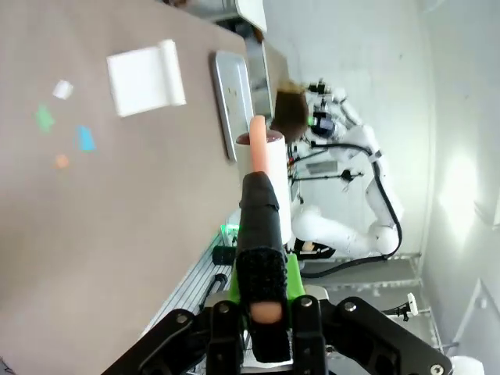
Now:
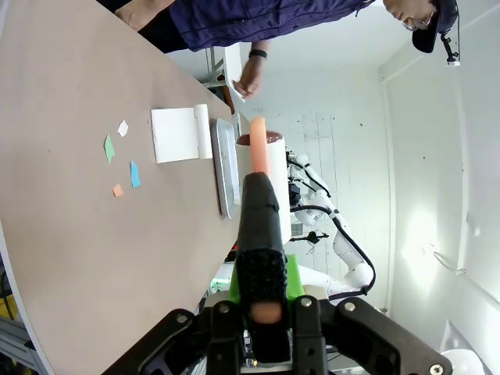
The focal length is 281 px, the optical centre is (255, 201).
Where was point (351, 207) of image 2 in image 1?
[389, 145]
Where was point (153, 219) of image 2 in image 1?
[117, 182]
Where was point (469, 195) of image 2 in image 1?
out of view
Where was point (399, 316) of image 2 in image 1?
[433, 265]
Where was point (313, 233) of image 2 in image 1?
[348, 171]
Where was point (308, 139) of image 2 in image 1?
[344, 71]
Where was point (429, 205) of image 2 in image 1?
[469, 150]
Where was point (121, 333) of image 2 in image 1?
[77, 312]
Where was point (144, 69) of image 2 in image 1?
[97, 16]
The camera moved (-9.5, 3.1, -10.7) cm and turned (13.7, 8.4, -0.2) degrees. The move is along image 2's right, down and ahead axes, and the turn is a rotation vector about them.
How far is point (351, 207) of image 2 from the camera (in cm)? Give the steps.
In image 1: (389, 145)
Lens distortion: too large to triangulate
Depth by eye: about 401.5 cm
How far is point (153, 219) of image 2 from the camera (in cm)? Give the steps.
In image 1: (117, 182)
Lens distortion: too large to triangulate
Depth by eye: about 47.7 cm
